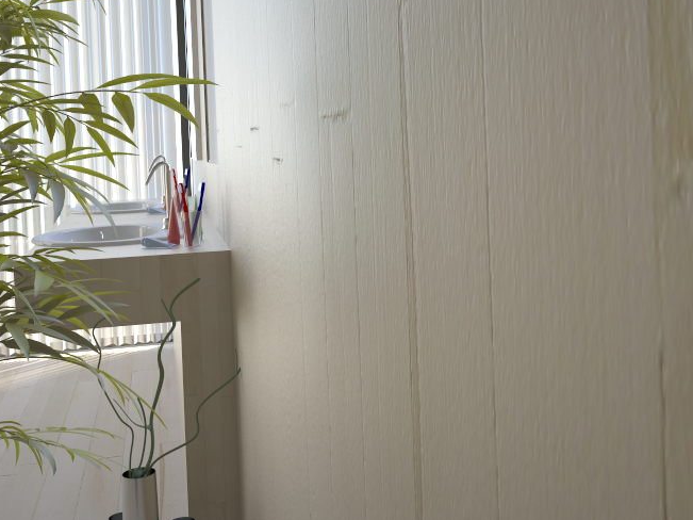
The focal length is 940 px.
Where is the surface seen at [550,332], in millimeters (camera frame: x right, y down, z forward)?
(97, 34, 446)

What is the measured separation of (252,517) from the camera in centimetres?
222

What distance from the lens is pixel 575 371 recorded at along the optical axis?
422 mm

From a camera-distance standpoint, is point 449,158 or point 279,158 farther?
point 279,158

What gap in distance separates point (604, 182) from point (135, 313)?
2.21m

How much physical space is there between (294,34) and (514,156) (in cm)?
77

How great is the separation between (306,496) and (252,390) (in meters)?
0.75

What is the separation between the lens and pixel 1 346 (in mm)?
4876

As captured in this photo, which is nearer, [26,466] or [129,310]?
[129,310]

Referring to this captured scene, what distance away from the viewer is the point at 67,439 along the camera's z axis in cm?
357

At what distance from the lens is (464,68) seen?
21.2 inches

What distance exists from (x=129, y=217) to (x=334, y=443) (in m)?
2.75

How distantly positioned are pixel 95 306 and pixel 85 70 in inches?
157

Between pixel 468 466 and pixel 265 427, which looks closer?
pixel 468 466

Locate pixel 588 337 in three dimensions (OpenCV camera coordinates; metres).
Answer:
(0.10, 0.03, 0.41)

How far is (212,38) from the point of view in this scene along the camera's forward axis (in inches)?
114

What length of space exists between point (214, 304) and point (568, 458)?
83.8 inches

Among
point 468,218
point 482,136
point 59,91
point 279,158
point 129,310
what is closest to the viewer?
point 482,136

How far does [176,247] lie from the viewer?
8.59 feet

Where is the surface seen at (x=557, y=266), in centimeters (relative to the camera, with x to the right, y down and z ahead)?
(10, 0, 43)

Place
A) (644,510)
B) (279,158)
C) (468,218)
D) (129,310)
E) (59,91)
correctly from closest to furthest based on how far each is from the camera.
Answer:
(644,510) < (468,218) < (279,158) < (129,310) < (59,91)

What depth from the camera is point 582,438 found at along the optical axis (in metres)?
0.42

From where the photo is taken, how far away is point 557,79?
16.3 inches
